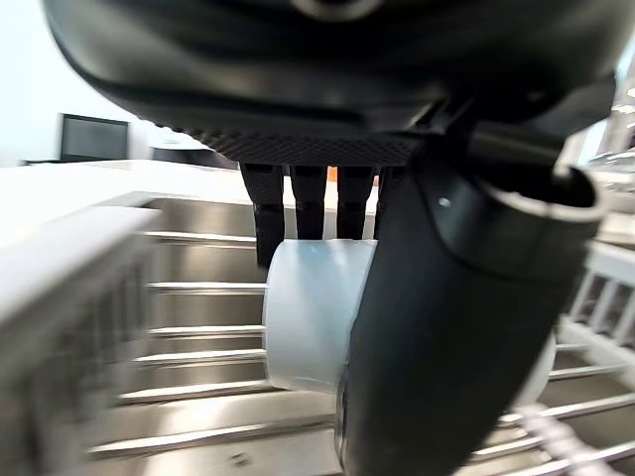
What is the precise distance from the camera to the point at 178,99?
0.046m

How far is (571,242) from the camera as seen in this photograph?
0.042m

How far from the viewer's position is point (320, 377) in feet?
0.340

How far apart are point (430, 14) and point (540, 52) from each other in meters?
0.016

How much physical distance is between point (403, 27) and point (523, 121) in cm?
2.4

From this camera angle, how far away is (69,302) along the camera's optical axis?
0.298 feet

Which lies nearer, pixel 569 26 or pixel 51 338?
pixel 569 26

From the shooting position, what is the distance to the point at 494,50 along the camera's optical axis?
0.125 feet

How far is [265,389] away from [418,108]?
15.6 cm

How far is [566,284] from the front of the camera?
0.146 ft

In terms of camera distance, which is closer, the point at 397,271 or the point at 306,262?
the point at 397,271

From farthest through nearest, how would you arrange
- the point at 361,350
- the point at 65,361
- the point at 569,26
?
the point at 65,361 > the point at 361,350 > the point at 569,26

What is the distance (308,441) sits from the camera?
139 mm

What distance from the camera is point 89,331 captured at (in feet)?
0.339

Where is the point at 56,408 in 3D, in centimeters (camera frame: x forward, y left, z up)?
(8.8, 8.3, -4.7)

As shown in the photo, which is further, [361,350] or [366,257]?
[366,257]

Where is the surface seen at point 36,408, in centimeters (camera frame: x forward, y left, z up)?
(7.9, 8.1, -4.2)

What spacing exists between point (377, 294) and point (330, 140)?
0.116ft

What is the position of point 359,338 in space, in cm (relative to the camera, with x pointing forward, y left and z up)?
(6.5, -0.6, -1.9)

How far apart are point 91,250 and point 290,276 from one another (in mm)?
69

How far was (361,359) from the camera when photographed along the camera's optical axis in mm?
64

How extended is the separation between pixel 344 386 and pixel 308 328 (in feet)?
0.087

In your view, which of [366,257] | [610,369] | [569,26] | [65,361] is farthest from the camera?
[610,369]
